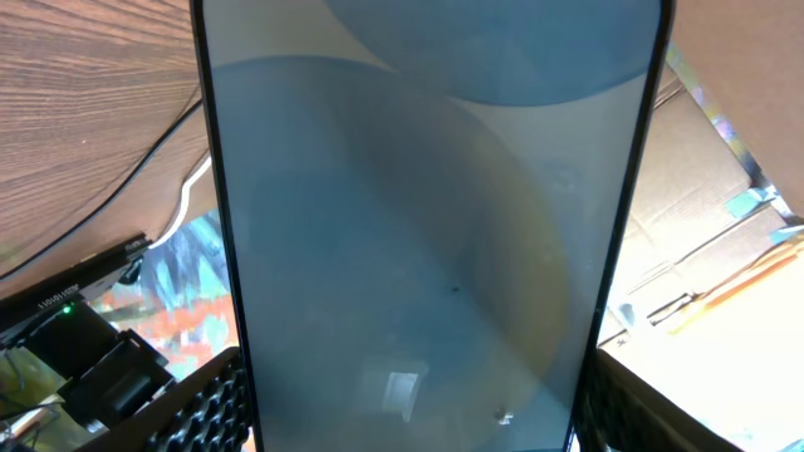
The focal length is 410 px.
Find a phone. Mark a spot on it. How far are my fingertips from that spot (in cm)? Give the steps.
Where the fingertips would meet: pixel (398, 371), depth ≈ 9.5 cm
Phone: pixel (429, 123), depth ≈ 6.9 cm
Forward = object depth - fingertip depth = 6.9 - 9.5 = -2.6 cm
Right of the fingertips ≈ 0.5 cm
Down from the fingertips ≈ -5.1 cm
Total distance = √(forward² + right² + down²) = √((-2.6)² + 0.5² + (-5.1)²) = 5.7 cm
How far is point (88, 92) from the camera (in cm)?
24.1
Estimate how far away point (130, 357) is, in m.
0.403
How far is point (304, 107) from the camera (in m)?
0.069
